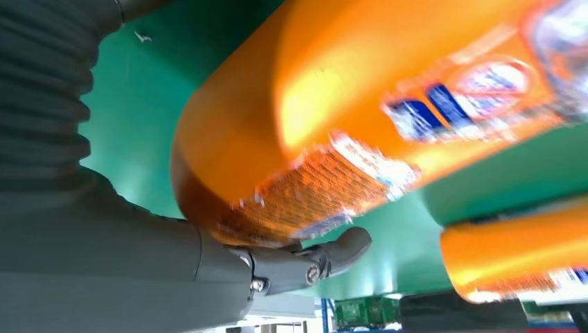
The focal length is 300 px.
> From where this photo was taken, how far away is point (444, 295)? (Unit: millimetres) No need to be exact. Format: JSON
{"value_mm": 739}
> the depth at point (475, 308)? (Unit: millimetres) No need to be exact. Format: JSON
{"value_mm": 703}
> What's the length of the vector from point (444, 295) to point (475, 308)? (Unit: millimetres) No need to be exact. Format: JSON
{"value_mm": 67}
